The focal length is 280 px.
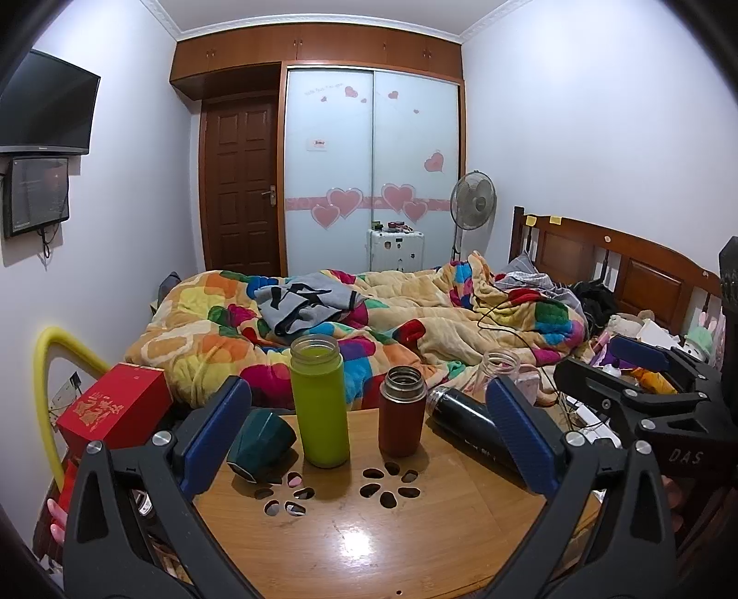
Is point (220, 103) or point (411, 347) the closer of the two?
point (411, 347)

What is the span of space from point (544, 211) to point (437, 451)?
1.622 meters

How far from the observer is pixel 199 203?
2.381 m

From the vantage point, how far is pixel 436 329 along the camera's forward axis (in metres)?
0.778

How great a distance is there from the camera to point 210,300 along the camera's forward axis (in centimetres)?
97.1

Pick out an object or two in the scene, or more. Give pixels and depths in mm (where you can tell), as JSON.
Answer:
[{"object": "red gift box", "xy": [116, 406]}, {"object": "red-brown flask", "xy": [402, 411], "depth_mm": 327}, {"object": "dark green cup", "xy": [261, 443], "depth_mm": 301}, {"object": "colourful blanket", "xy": [369, 323]}, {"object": "lime green bottle", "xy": [319, 400], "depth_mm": 299}, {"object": "round wooden table", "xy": [351, 544]}]

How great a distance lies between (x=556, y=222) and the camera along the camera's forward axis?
1.310 meters

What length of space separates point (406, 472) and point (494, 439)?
0.128 m

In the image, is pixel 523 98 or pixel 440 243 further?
pixel 440 243

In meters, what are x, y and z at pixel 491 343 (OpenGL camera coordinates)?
(0.369, -0.139, -0.791)

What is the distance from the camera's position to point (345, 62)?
1692 millimetres

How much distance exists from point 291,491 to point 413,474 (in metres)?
0.163

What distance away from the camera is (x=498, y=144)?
1.735 m

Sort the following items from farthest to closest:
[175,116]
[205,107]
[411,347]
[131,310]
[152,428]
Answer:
[205,107], [175,116], [131,310], [411,347], [152,428]

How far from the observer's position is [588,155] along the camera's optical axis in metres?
0.996

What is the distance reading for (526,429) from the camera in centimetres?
8.0

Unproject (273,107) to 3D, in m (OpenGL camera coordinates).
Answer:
(-0.941, 1.880, -2.226)

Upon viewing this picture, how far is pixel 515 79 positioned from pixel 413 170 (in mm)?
1172
